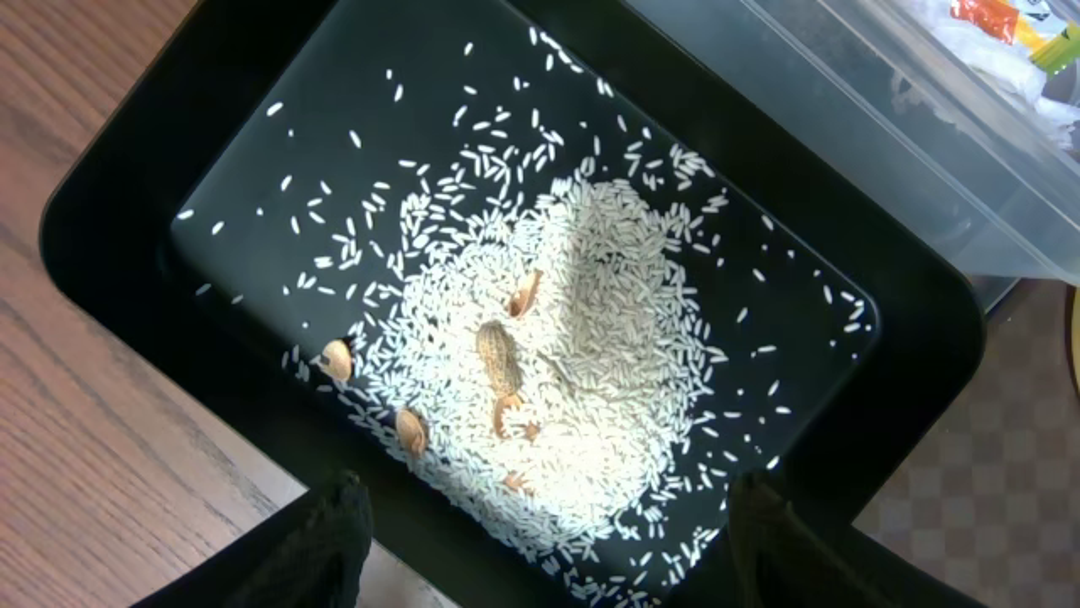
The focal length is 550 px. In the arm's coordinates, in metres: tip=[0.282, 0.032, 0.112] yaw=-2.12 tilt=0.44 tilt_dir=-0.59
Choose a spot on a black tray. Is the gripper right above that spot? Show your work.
Black tray: pixel (868, 416)
Going straight down, the gripper lands at: (535, 388)
Error right in the image ≈ 0.120 m
Error up in the image ≈ -0.007 m
Image right, in the arm's axes = (cos(yaw), sin(yaw)) = (cos(-2.12), sin(-2.12)) = (-0.522, -0.853)
Image up, in the arm's axes = (-sin(yaw), cos(yaw)) = (0.853, -0.522)
Move = error right × image right + error up × image up = 0.120 × (-0.522, -0.853) + (-0.007) × (0.853, -0.522) = (-0.069, -0.099) m
Goal = tip + move = (0.282, 0.032) + (-0.069, -0.099) = (0.213, -0.067) m
Length of the move = √((-0.069)² + (-0.099)²) = 0.121 m
Lined up (within 0.02 m)? 0.121 ≥ 0.02, so no
